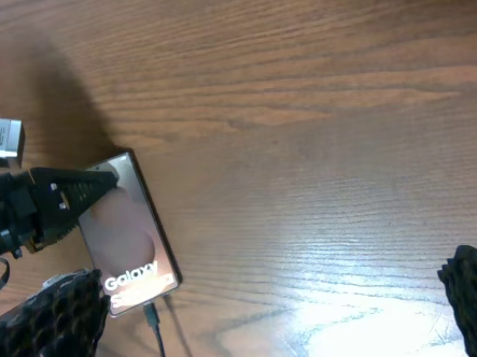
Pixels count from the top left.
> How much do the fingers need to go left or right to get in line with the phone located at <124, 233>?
left by 6.1 inches
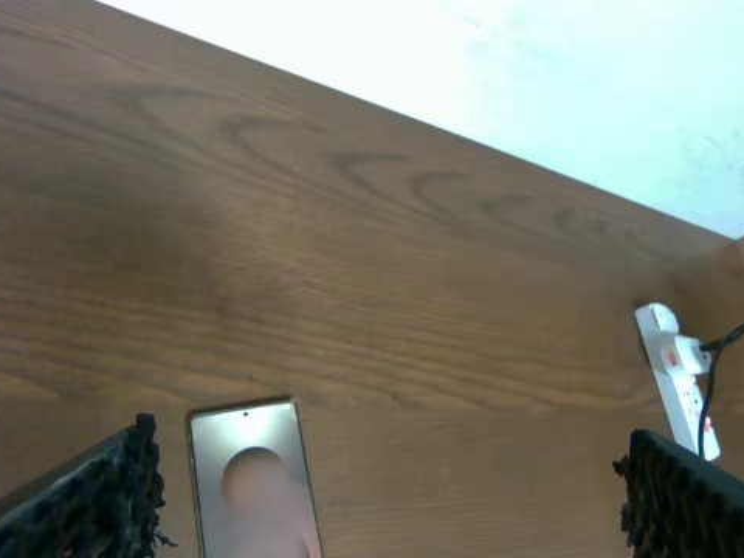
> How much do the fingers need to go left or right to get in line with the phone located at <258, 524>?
left by 3.9 inches
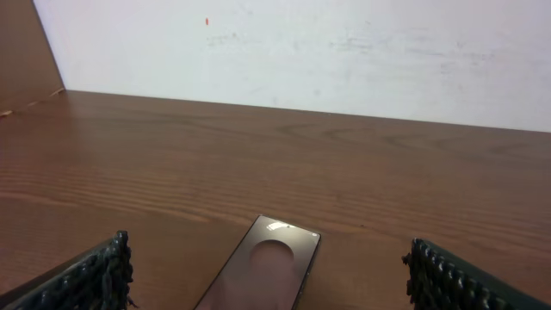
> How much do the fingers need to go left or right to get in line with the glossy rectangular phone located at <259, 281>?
left by 0.6 inches
